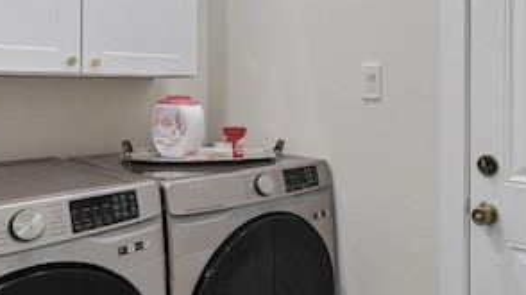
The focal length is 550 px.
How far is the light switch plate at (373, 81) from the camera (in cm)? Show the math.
Edge pixels: (372, 62), (372, 101)
True size ≈ 13.5 cm
Apparent size = 101 − 62 = 39 px
Depth = focal length × true size / apparent size = 550 × 13.5 / 39 = 190.4 cm
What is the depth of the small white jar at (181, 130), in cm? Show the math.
Edge pixels: (178, 94), (178, 157)
True size ≈ 22.1 cm
Apparent size = 157 − 94 = 63 px
Depth = focal length × true size / apparent size = 550 × 22.1 / 63 = 192.9 cm
